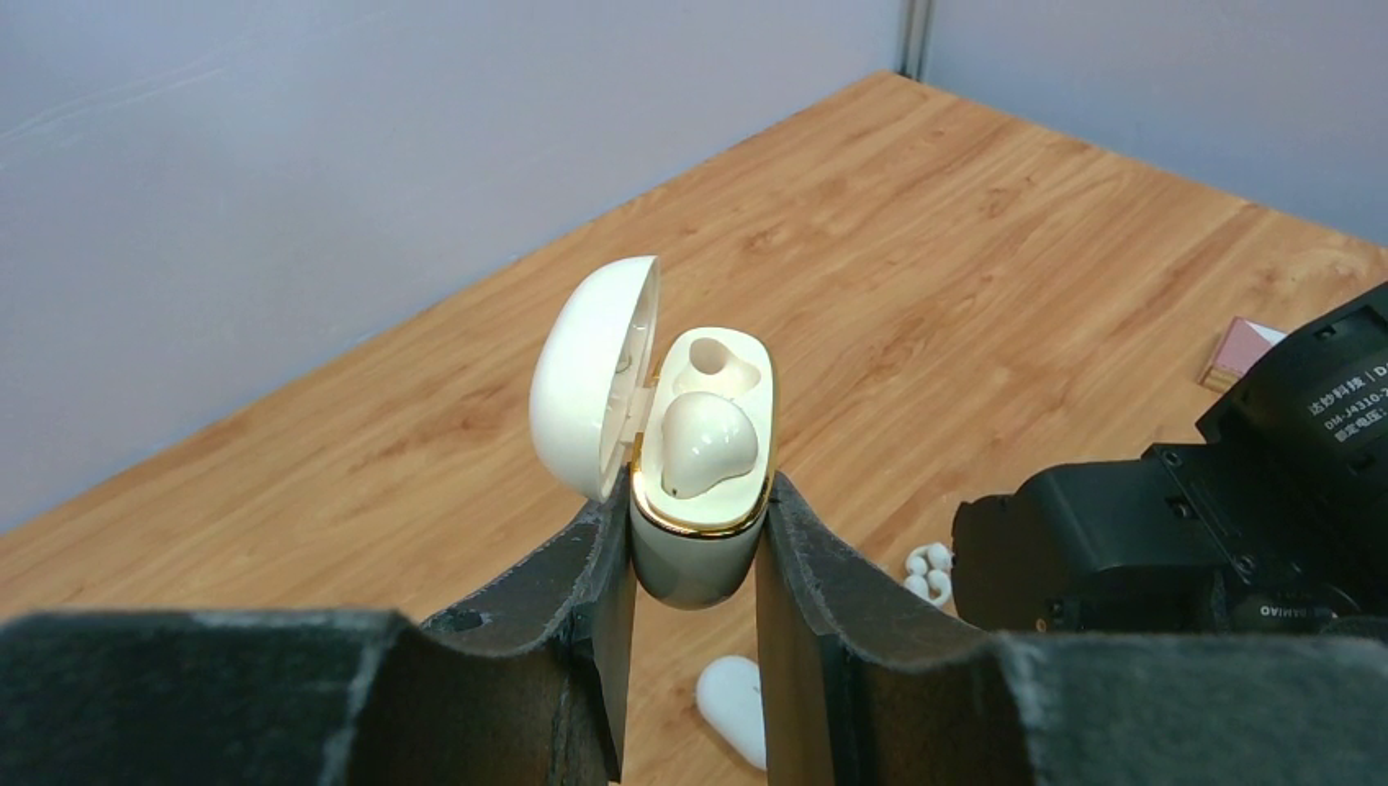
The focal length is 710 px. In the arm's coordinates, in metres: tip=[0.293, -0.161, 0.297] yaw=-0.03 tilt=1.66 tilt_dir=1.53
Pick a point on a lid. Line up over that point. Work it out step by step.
Lid: pixel (594, 395)
Going straight down, the gripper lands at: (700, 482)
Error right in the picture ≈ -0.009 m
Error up in the picture ≈ -0.021 m (measured parallel to the ground, though from here the point appears above the landing spot)
Picture right, in the arm's axes = (cos(yaw), sin(yaw)) = (cos(-0.03), sin(-0.03)) = (1.000, -0.030)
Picture up, in the arm's axes = (-sin(yaw), cos(yaw)) = (0.030, 1.000)
Move = error right * picture right + error up * picture up = -0.009 * (1.000, -0.030) + (-0.021) * (0.030, 1.000) = (-0.010, -0.021) m
Goal = tip + move = (0.293, -0.161) + (-0.010, -0.021) = (0.283, -0.182) m
Length of the move = sqrt((-0.010)^2 + (-0.021)^2) = 0.023 m
Lined up to begin with (within 0.02 m)? 0.023 >= 0.02, so no
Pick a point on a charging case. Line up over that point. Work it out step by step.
Charging case: pixel (694, 562)
Going straight down, the gripper lands at: (700, 482)
Error right in the picture ≈ 0.002 m
Error up in the picture ≈ -0.035 m
Picture right, in the arm's axes = (cos(yaw), sin(yaw)) = (cos(-0.03), sin(-0.03)) = (1.000, -0.030)
Picture up, in the arm's axes = (-sin(yaw), cos(yaw)) = (0.030, 1.000)
Move = error right * picture right + error up * picture up = 0.002 * (1.000, -0.030) + (-0.035) * (0.030, 1.000) = (0.001, -0.035) m
Goal = tip + move = (0.293, -0.161) + (0.001, -0.035) = (0.294, -0.196) m
Length of the move = sqrt(0.001^2 + (-0.035)^2) = 0.035 m
Lined up to begin with (within 0.02 m)? 0.035 >= 0.02, so no
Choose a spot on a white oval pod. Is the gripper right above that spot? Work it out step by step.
White oval pod: pixel (730, 709)
Going straight down, the gripper lands at: (700, 482)
Error right in the picture ≈ -0.010 m (measured parallel to the ground, though from here the point appears right of the landing spot)
Error up in the picture ≈ 0.049 m (measured parallel to the ground, though from here the point appears below the landing spot)
Picture right, in the arm's axes = (cos(yaw), sin(yaw)) = (cos(-0.03), sin(-0.03)) = (1.000, -0.030)
Picture up, in the arm's axes = (-sin(yaw), cos(yaw)) = (0.030, 1.000)
Move = error right * picture right + error up * picture up = -0.010 * (1.000, -0.030) + 0.049 * (0.030, 1.000) = (-0.009, 0.049) m
Goal = tip + move = (0.293, -0.161) + (-0.009, 0.049) = (0.284, -0.112) m
Length of the move = sqrt((-0.009)^2 + 0.049^2) = 0.050 m
Lined up (within 0.02 m)? 0.050 >= 0.02, so no
